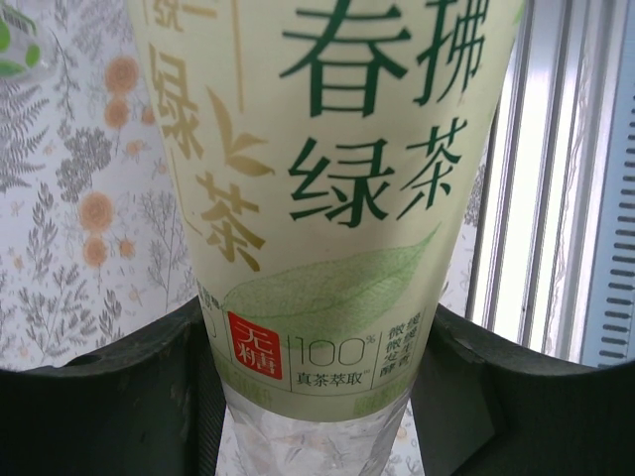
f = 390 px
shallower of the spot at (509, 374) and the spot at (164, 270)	The spot at (509, 374).
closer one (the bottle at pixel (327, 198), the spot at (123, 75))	The bottle at pixel (327, 198).
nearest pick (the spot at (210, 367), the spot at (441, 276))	The spot at (441, 276).
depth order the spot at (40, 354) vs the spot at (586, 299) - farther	The spot at (40, 354).
